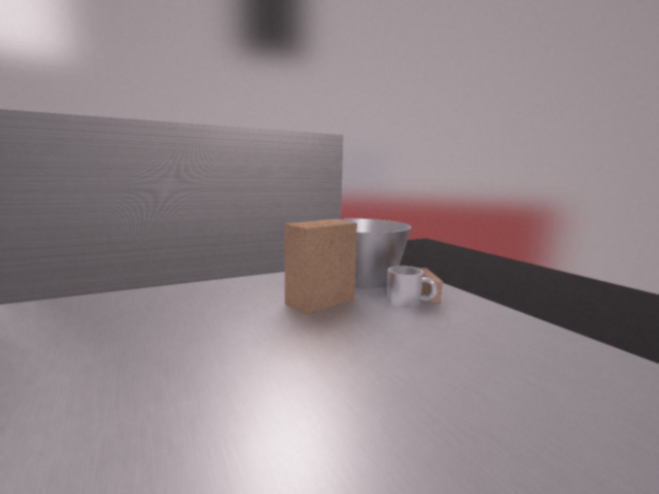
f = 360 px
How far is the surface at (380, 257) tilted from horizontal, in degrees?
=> 76 degrees
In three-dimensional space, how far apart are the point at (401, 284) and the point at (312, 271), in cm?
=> 17.5 centimeters
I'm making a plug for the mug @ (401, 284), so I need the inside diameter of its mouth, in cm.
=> 6.0 centimeters
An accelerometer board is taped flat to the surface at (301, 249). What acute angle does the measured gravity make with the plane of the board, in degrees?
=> 0 degrees
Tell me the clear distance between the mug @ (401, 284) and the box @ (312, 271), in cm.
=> 6.4 centimeters
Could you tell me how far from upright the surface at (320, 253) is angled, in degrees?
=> 0 degrees
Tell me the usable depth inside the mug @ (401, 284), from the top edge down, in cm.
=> 6.2 centimeters
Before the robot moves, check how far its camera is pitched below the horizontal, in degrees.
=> 12 degrees
